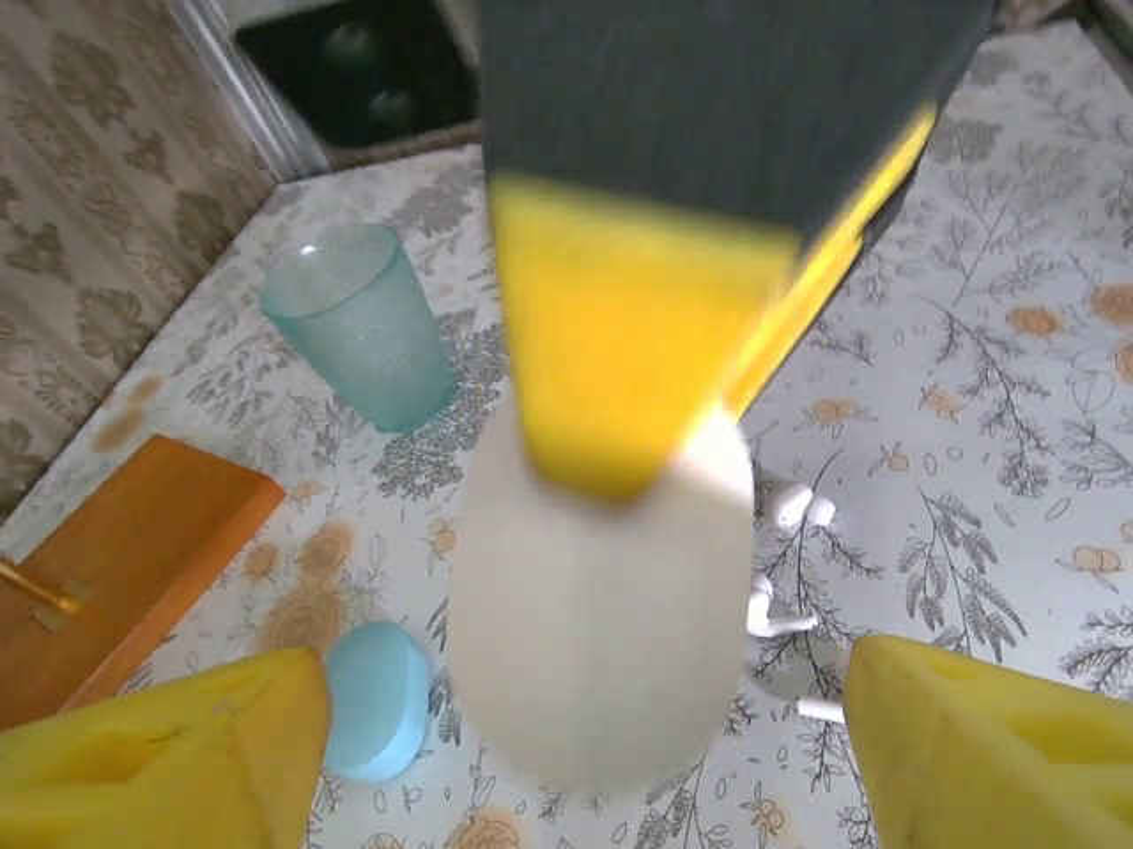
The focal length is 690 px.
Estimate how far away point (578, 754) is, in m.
0.085
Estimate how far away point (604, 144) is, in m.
0.073
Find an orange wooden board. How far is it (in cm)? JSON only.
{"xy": [124, 559], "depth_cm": 36.6}
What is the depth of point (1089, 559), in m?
0.245
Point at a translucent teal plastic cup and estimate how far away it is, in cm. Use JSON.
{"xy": [363, 329], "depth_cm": 33.0}
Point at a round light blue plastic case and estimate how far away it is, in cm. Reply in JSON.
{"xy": [377, 699], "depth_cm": 25.9}
